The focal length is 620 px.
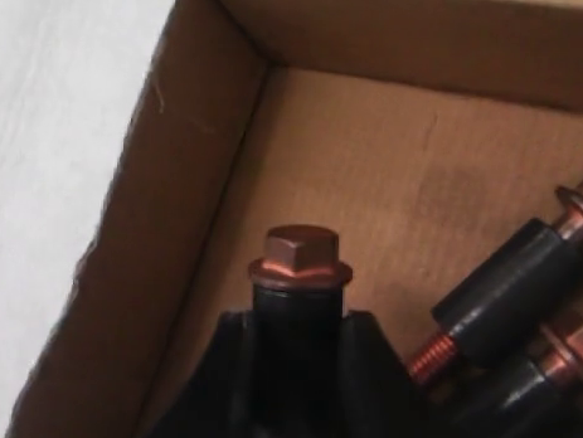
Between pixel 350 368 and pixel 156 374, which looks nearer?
pixel 350 368

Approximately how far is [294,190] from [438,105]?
4.9cm

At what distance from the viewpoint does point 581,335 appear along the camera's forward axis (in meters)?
0.14

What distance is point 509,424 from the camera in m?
0.14

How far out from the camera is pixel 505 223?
16.3 cm

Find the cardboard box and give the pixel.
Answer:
[389,13]

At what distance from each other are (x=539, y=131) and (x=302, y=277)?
0.304ft

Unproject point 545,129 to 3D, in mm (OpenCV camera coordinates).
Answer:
(68, -24, 165)

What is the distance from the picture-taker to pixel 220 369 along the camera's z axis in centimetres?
9.7

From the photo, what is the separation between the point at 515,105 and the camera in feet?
0.55

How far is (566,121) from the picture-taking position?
16.3cm

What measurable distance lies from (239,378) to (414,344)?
81 mm

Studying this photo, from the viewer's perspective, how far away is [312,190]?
7.24 inches

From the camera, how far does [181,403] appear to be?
89 mm

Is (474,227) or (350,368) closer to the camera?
(350,368)

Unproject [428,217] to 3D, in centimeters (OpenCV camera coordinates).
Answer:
(3.8, -0.1, 17.0)

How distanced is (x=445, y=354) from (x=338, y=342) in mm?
47

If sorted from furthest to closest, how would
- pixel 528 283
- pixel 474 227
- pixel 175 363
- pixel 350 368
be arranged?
1. pixel 175 363
2. pixel 474 227
3. pixel 528 283
4. pixel 350 368
